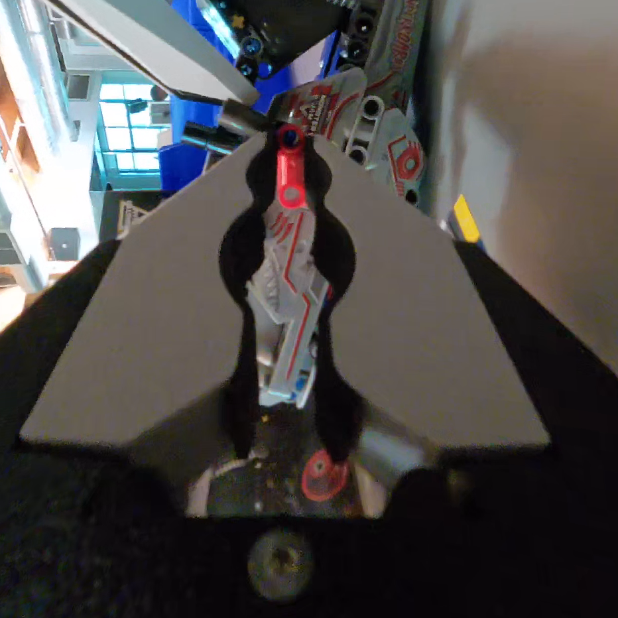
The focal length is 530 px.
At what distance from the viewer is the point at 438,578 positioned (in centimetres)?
5.6

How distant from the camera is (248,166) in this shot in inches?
4.46

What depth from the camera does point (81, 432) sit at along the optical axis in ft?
0.226

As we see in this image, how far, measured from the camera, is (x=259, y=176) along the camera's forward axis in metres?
0.116

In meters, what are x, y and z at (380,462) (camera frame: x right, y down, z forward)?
(0.009, 0.019, 0.076)

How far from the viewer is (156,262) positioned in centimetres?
9.1

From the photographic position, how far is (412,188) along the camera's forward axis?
0.567ft

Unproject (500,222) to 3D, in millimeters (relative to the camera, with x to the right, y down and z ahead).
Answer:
(49, -24, 136)

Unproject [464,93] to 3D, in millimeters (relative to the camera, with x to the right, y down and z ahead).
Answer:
(45, -63, 145)

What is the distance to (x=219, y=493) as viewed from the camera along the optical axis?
285 millimetres

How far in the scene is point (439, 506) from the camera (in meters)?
0.064

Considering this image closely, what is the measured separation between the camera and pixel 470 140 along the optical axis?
5.74 inches
